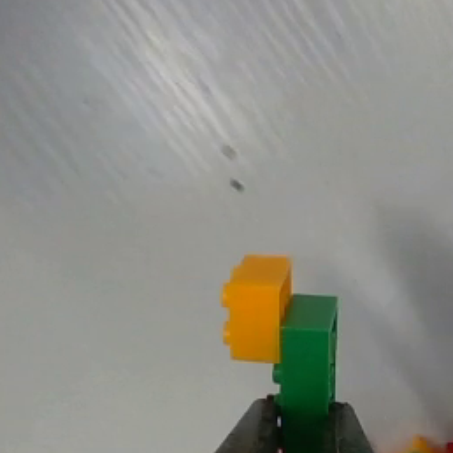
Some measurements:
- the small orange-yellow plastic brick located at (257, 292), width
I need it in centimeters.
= 1.2
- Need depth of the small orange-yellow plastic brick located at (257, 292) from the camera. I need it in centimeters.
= 12.7
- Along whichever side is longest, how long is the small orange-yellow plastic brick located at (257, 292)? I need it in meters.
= 0.021
